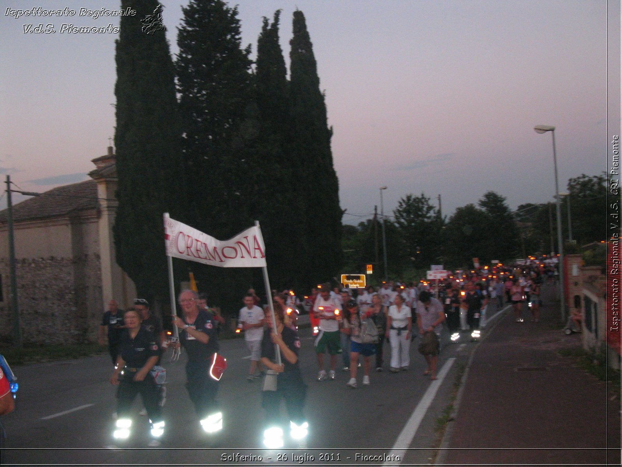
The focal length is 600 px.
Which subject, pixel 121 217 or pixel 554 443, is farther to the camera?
pixel 121 217

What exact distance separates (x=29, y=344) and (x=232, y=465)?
2831cm

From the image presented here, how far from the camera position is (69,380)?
13508mm

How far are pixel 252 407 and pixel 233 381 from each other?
3.09 m

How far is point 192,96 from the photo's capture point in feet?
96.5

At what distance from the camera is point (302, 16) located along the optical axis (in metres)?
36.6

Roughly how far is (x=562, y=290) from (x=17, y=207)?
1146 inches

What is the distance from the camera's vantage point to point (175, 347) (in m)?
7.44

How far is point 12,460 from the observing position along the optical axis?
6547 millimetres

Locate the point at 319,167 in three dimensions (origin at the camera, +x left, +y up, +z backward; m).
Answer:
(-0.52, 3.95, -35.94)

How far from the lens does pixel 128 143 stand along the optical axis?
24.4 m

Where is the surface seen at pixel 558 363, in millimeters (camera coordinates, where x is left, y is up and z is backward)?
(-5129, -2695, -12438)

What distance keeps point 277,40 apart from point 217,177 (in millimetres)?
9710

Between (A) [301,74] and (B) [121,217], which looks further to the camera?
(A) [301,74]

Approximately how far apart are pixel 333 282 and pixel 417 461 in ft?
103

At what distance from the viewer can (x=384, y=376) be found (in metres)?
12.7

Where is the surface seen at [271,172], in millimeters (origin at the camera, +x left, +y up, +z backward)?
(1880, 2946, -28875)

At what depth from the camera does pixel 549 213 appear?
52.2 m

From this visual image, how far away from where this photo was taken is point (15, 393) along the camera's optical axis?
4.35 metres

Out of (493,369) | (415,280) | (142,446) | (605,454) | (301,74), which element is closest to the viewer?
(605,454)

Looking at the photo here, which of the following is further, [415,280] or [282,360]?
[415,280]

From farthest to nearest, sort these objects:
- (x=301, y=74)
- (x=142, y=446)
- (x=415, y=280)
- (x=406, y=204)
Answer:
(x=406, y=204) > (x=415, y=280) > (x=301, y=74) > (x=142, y=446)

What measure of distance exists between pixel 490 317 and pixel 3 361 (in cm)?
2754
